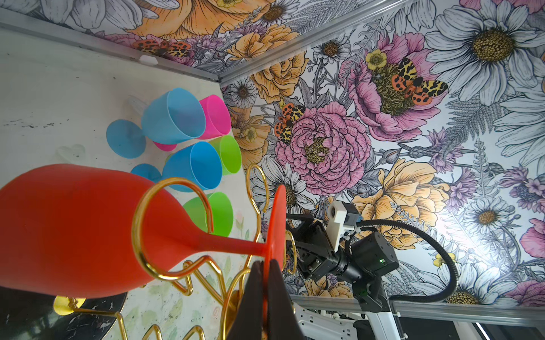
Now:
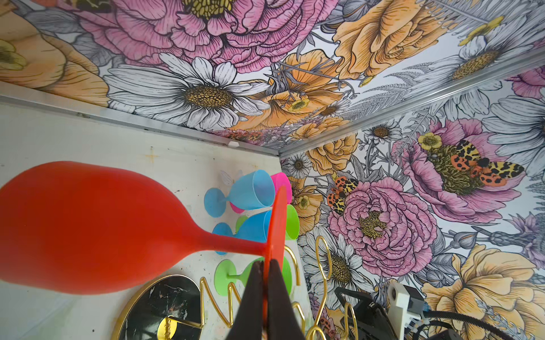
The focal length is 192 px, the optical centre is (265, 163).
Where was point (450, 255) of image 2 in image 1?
[377, 170]
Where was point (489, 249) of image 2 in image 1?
[407, 162]
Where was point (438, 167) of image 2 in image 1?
[379, 88]
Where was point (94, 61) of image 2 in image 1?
out of view
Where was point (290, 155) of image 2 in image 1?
[233, 80]
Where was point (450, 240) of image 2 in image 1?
[380, 157]
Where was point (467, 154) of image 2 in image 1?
[406, 73]
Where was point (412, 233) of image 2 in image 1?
[350, 155]
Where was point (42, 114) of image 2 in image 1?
out of view
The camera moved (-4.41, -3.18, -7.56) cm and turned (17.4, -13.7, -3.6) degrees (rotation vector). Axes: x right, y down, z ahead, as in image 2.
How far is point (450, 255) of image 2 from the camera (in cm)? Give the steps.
In image 1: (377, 170)
Lens distortion: small, but non-square pixels can throw off triangulation
Depth by eye ≈ 62.3 cm
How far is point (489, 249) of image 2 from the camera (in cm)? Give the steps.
In image 1: (407, 162)
Lens distortion: small, but non-square pixels can throw off triangulation
Depth by eye ≈ 57.8 cm
